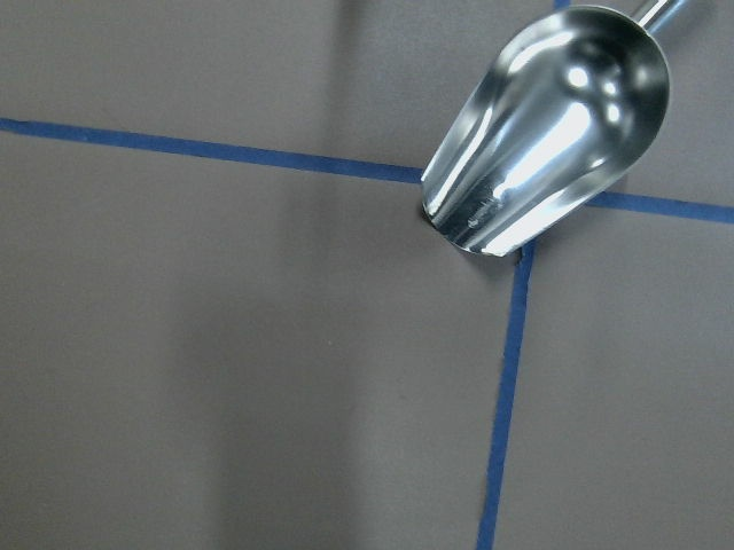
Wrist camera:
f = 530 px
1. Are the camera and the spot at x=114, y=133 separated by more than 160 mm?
yep
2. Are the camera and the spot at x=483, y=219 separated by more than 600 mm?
nope
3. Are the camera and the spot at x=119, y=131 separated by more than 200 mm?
yep
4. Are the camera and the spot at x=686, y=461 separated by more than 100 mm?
yep
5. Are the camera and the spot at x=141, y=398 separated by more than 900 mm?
nope
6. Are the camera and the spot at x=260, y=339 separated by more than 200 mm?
yep
